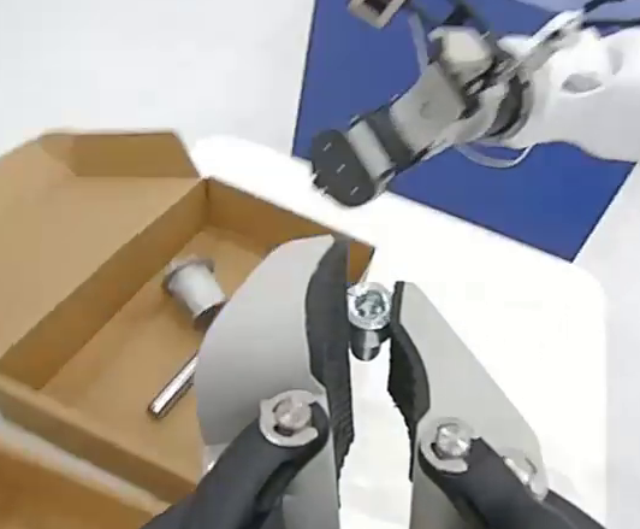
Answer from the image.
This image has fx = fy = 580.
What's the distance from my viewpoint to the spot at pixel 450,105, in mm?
Approximately 383 mm.
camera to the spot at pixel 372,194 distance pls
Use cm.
About 40.5 cm.
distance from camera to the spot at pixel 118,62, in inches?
Around 82.6 in.
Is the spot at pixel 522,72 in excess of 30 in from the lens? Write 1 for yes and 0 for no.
0
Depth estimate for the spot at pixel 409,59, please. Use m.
0.977 m from the camera.
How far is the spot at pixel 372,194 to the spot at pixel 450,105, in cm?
Just about 7.9 cm.
